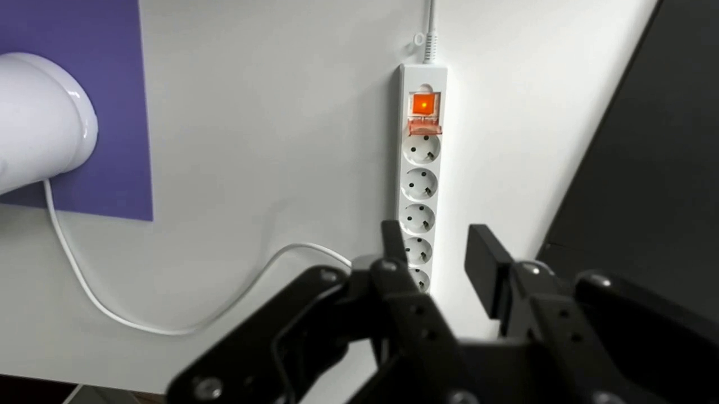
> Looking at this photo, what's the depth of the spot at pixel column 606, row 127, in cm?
approx. 46 cm
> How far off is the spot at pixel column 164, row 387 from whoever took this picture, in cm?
approx. 63 cm
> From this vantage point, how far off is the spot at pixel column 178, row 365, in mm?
approx. 607 mm
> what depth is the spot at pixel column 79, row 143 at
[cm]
approx. 46 cm
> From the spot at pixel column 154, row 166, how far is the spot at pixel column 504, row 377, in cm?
approx. 50 cm
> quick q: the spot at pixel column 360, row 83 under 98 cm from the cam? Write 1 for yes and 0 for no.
1
